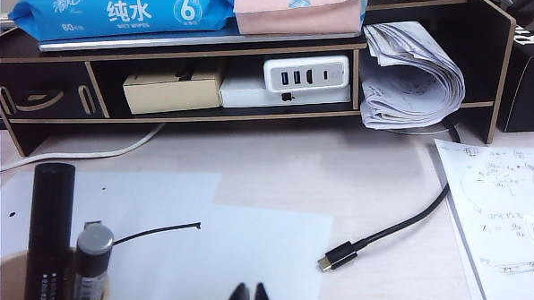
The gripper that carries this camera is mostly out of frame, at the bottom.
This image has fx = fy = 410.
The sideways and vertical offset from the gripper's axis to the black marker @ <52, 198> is 8.9 cm left and 2.8 cm down.
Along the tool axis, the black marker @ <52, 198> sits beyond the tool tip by 6.3 cm.
